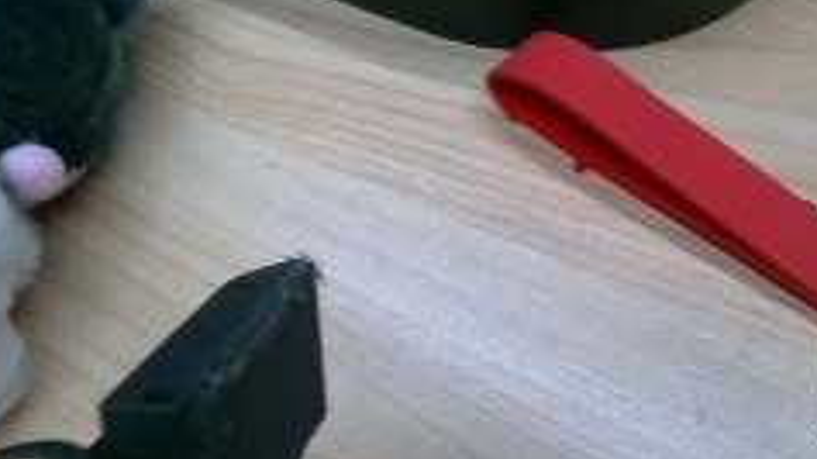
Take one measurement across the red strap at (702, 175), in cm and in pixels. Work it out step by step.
True size: about 1.8 cm
Opposite edges: (673, 219), (723, 145)
Size in pixels = sqrt((723 - 673)^2 + (219 - 145)^2) = 89 px
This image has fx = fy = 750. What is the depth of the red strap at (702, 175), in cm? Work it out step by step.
Depth = focal length * true size / size in pixels = 750 * 1.8 / 89 = 15.2 cm
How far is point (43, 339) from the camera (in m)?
0.136
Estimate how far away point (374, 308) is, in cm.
14.3
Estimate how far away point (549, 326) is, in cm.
14.3
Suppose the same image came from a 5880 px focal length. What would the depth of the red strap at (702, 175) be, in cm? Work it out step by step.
Depth = focal length * true size / size in pixels = 5880 * 1.8 / 89 = 118.9 cm
